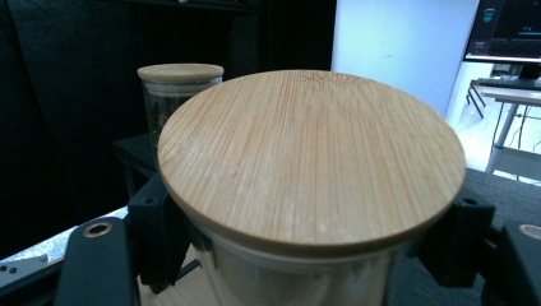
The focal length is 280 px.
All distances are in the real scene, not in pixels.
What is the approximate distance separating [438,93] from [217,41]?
3.977 feet

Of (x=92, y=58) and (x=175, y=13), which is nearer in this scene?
(x=92, y=58)

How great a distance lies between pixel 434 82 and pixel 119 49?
153.9 cm

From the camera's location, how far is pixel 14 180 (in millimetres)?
953

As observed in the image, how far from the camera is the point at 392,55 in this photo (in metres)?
1.58

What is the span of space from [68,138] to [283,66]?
105.3cm

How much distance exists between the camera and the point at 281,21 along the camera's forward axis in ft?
4.69

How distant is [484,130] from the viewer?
2.93m

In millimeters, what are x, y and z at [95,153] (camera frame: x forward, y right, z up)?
(1113, -705, -5)

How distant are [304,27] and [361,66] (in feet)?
1.52

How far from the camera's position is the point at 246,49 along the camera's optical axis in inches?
59.16

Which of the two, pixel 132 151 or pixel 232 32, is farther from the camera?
pixel 232 32

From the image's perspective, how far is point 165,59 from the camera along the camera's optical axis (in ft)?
3.95

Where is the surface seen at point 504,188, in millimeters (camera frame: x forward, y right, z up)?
(226, 193, -29)

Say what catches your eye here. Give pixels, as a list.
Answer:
- bamboo-lidded jar (313,158)

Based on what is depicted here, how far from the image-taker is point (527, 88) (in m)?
1.22

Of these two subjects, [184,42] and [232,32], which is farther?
[232,32]

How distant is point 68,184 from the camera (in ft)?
3.53
